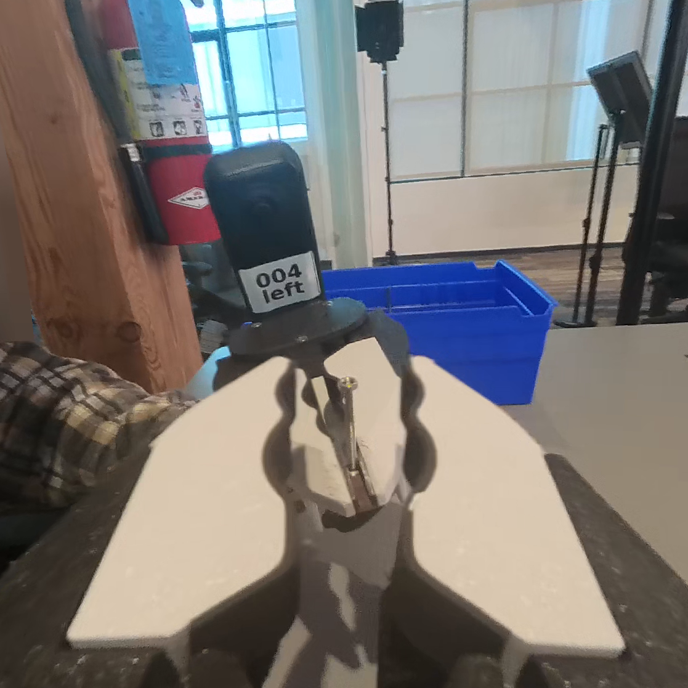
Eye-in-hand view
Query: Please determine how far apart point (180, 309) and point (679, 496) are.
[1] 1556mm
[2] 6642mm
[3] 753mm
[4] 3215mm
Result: [3]
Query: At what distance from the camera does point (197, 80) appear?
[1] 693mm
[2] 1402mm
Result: [1]
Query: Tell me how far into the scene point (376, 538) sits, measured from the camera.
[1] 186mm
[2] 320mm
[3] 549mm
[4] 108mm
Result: [2]
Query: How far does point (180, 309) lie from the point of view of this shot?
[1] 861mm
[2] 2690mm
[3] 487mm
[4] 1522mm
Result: [1]
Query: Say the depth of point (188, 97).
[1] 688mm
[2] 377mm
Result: [1]
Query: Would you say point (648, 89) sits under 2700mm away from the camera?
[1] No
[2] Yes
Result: [2]
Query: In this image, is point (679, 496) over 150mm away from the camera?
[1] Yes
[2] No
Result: [1]
